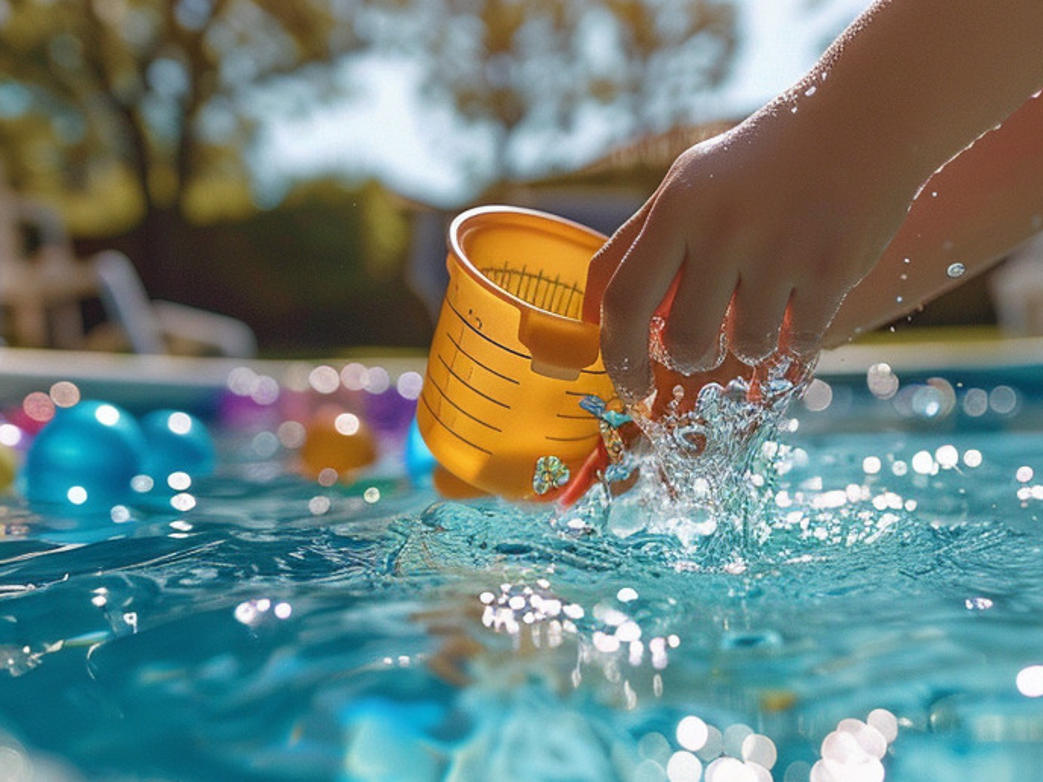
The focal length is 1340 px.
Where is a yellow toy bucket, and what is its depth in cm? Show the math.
Position in the image: (511, 353)
Opposite edges: (496, 493), (526, 208)
Span in the image = sqrt((526 - 496)**2 + (493 - 208)**2) = 287 px
Real span ~ 11.0 cm
Distance from the camera = focal length * real span / span in the image = 1340 * 11.0 / 287 = 51.4 cm
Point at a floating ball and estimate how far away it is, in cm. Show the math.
Position in the image: (85, 456)
Opposite edges: (21, 485), (143, 432)
Span in the image = sqrt((143 - 21)**2 + (485 - 432)**2) = 133 px
Real span ~ 6.8 cm
Distance from the camera = focal length * real span / span in the image = 1340 * 6.8 / 133 = 68.5 cm
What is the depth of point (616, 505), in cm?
52.4
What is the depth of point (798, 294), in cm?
35.4
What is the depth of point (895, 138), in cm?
34.3
